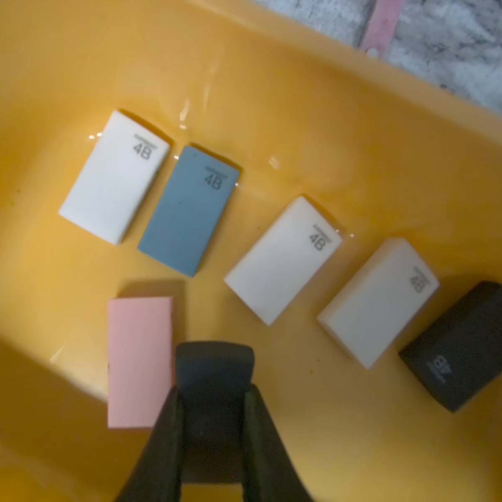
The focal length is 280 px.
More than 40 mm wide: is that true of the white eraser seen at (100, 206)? No
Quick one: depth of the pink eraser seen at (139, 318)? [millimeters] That's 108 mm.
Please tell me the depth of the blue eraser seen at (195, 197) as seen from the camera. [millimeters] About 111 mm.
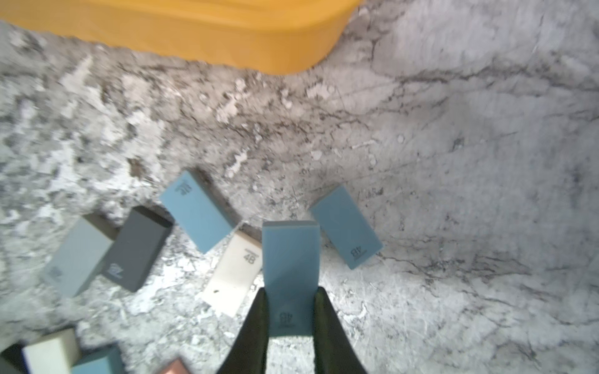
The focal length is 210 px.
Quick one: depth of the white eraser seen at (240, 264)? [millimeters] That's 131 mm.
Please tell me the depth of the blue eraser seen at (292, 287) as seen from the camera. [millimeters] About 85 mm.
